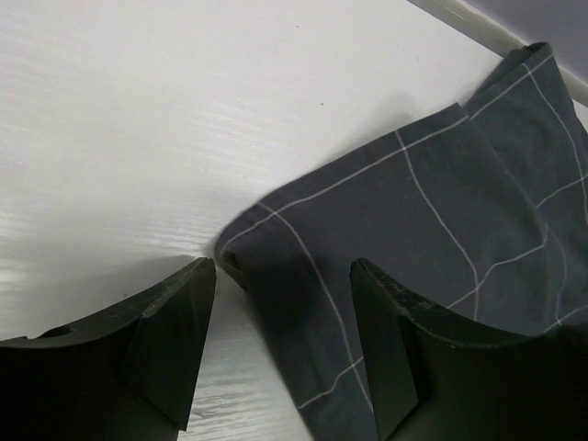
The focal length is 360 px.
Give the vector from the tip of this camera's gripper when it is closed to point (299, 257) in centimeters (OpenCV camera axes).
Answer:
(0.7, -0.2, 1.6)

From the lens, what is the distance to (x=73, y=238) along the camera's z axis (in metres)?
0.129

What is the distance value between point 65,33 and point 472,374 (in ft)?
0.543

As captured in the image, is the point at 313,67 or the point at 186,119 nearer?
the point at 186,119

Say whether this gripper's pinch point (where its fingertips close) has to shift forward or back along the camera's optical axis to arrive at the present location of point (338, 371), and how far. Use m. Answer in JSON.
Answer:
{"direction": "forward", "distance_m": 0.025}

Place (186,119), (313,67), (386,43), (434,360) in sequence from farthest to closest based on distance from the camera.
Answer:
(386,43)
(313,67)
(186,119)
(434,360)

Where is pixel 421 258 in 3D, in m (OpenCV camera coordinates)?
(0.072, 0.019, 0.207)

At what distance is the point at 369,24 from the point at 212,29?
3.98 inches

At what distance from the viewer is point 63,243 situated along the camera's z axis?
5.00 inches

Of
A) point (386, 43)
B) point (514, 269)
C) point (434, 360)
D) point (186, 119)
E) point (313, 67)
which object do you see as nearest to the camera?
point (434, 360)

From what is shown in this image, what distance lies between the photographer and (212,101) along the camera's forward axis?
0.522ft

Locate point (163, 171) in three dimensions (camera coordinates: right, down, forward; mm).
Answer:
(-54, -22, 146)

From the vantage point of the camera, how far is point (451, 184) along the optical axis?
214 mm

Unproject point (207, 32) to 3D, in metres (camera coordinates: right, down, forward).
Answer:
(-0.040, -0.087, 0.160)

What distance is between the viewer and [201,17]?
0.159m

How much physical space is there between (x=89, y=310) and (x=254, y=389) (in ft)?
0.251

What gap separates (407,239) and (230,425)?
0.130 metres

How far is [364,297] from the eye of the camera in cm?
12.8

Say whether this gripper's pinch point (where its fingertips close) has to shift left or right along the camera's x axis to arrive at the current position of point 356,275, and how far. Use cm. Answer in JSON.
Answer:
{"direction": "right", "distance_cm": 3.0}

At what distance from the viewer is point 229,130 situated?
162mm

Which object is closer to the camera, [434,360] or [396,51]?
[434,360]

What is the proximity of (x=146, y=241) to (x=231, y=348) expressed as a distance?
0.191 feet

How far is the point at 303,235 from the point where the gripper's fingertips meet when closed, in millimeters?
24

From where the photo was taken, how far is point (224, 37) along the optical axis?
0.164m

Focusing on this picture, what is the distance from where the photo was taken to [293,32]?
0.603ft

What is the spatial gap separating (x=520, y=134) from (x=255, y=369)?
23.8 centimetres
